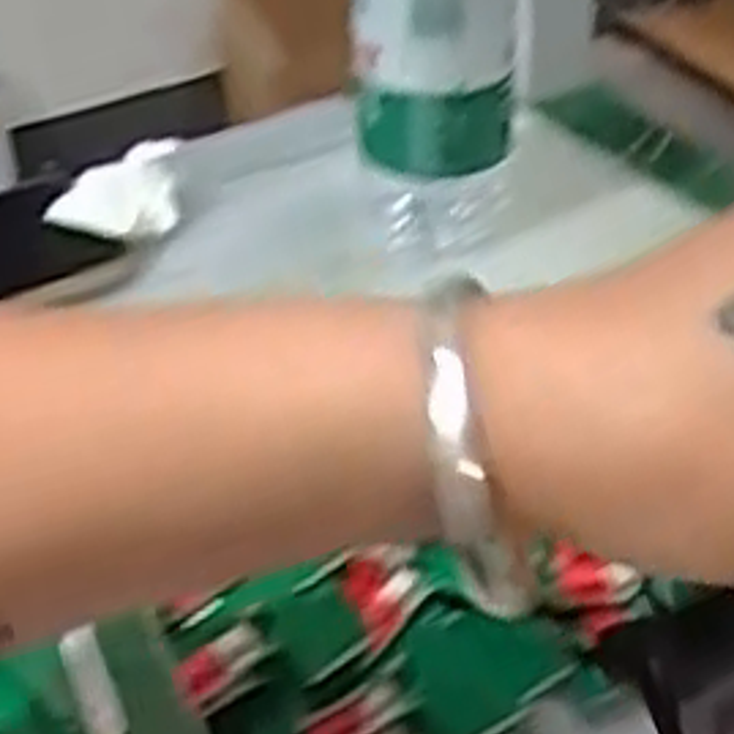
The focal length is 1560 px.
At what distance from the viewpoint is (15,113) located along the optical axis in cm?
195.9

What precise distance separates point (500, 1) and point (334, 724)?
29.4 centimetres

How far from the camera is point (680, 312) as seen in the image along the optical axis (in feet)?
0.799

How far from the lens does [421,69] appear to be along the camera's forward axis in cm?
57.4

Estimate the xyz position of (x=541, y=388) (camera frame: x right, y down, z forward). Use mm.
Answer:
(27, 3, 243)

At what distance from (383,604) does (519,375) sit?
6.20 inches

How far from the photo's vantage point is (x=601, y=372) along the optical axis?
241 millimetres

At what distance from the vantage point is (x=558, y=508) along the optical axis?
24.2 centimetres

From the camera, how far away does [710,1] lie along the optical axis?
2653 mm

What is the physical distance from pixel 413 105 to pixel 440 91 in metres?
0.013

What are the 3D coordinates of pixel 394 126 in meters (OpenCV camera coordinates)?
(0.010, -0.091, 0.587)

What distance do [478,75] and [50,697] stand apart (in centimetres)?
28.1

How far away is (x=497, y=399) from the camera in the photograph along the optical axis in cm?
24.5

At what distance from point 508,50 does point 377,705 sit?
0.287m

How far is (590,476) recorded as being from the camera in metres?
0.239

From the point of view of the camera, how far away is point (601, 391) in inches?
9.42

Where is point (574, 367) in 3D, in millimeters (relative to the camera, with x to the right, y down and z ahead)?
(32, 0, 243)
